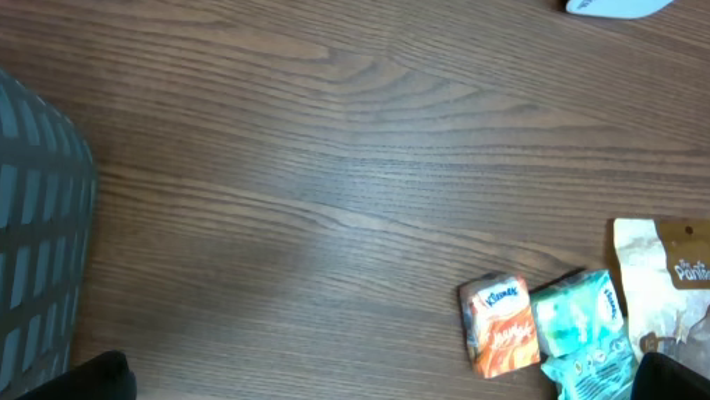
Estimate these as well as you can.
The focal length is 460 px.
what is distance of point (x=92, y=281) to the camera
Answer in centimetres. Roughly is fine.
33 centimetres
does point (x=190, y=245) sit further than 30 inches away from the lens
no
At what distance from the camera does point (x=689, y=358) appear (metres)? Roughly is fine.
0.39 metres
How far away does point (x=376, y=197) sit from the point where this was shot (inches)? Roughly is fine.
15 inches
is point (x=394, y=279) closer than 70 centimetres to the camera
yes
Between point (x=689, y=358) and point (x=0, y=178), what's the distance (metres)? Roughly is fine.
0.51 metres
